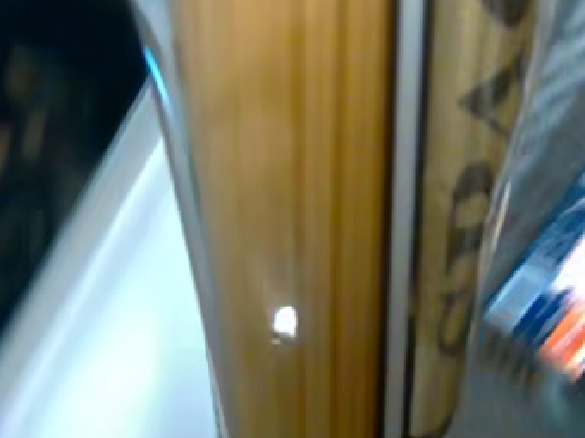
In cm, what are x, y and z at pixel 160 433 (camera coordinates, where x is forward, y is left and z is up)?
(49.0, 11.3, -18.7)

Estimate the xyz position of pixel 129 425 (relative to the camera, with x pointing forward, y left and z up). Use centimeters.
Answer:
(46.8, 13.3, -17.1)

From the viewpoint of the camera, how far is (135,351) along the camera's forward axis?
44.4 centimetres

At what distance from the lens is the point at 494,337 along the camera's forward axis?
412mm

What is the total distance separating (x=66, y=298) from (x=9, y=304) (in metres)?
0.06

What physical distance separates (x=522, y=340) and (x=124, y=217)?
291mm

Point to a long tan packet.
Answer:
(295, 244)

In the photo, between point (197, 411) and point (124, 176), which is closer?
point (124, 176)

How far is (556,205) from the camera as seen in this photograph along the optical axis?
396 millimetres

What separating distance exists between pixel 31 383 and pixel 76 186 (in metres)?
0.14

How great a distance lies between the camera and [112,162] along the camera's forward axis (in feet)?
1.31

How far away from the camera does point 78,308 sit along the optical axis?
40.7cm

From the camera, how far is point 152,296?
0.43 m

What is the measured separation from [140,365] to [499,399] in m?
0.28

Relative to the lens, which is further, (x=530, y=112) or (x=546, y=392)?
(x=546, y=392)

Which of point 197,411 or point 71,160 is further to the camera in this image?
point 197,411

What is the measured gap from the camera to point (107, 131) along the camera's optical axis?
422mm

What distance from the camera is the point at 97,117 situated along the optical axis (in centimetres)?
41.7
